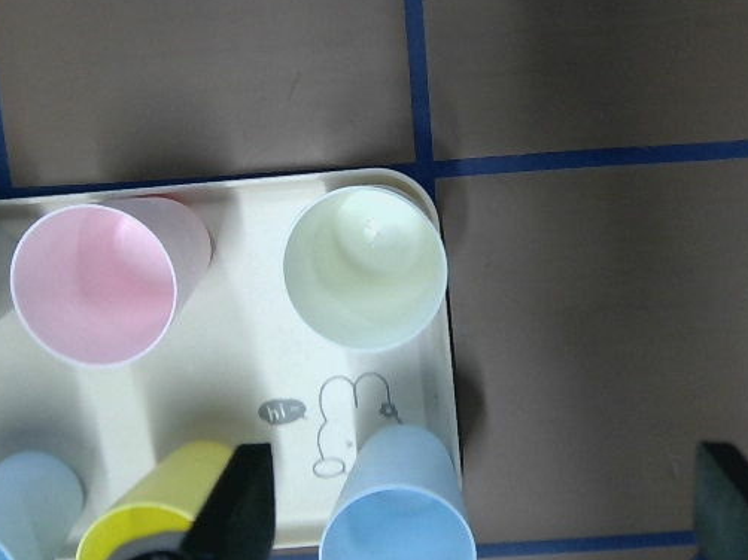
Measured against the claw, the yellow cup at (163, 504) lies left.
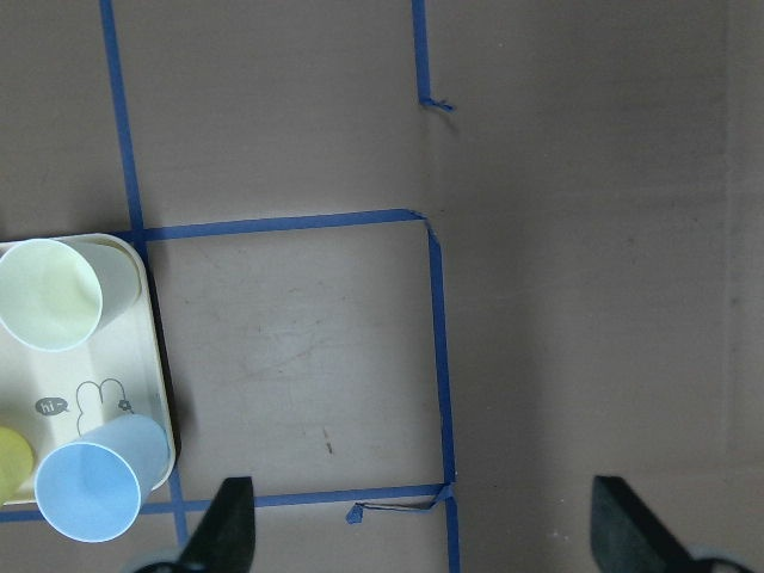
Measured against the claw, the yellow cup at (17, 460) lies left.
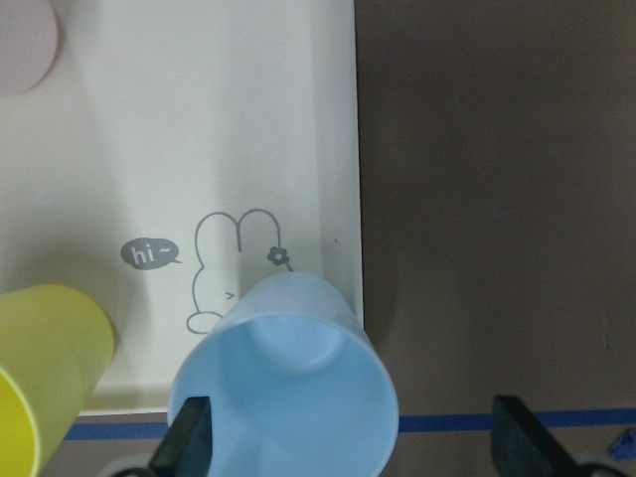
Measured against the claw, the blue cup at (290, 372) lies left.
